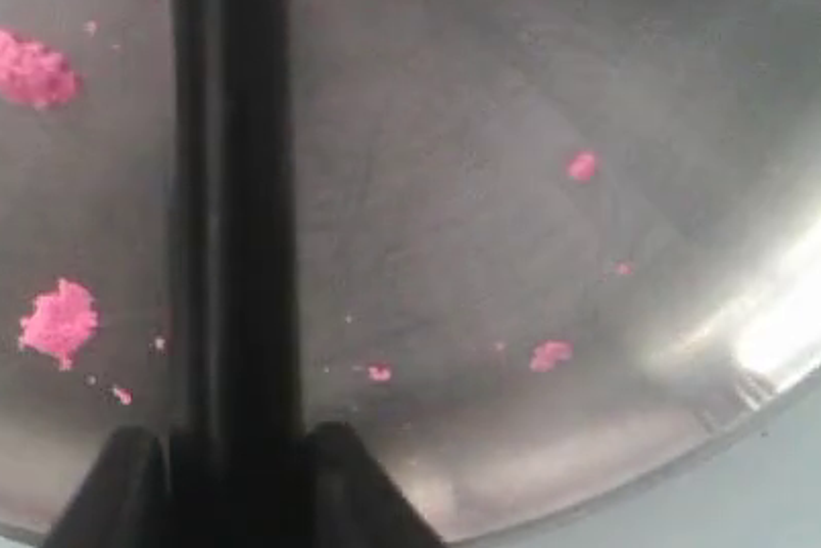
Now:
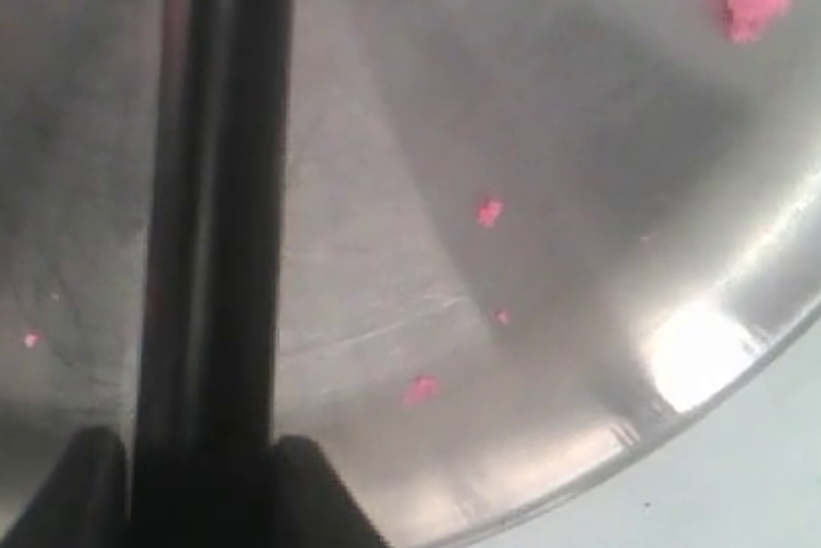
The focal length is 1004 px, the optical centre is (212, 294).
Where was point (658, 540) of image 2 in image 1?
out of view
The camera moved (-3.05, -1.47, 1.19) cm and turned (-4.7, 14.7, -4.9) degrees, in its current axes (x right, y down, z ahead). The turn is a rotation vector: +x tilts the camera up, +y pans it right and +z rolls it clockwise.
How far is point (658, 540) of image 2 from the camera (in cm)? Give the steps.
Same point in image 1: out of view, so can't triangulate
Depth ≈ 20.9 cm
